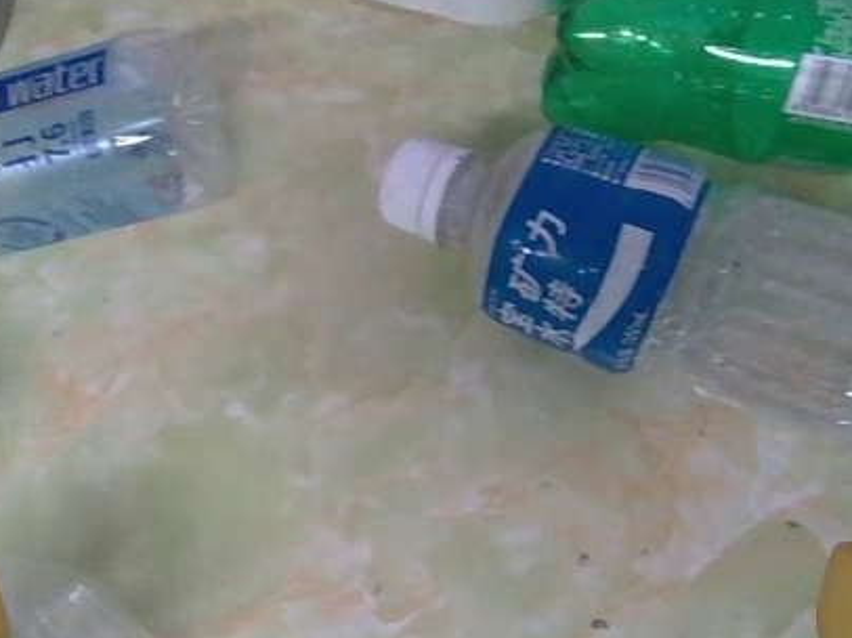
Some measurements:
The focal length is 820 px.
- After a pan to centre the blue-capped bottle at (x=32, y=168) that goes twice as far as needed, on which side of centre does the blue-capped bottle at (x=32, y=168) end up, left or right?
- right
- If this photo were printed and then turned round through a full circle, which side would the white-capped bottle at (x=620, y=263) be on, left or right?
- right
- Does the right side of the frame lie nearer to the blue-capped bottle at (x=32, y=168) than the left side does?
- no
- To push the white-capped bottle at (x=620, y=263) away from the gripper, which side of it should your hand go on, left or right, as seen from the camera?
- left
